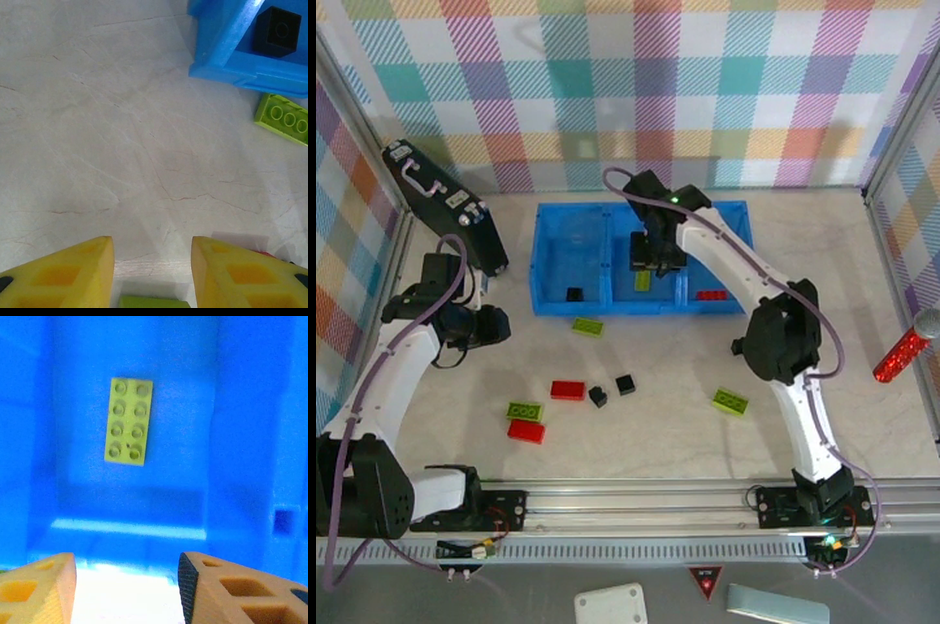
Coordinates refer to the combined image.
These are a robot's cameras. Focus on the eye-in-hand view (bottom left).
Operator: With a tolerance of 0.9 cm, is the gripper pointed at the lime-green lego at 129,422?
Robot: No.
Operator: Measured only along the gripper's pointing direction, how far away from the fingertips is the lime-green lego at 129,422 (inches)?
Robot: 4.9 in.
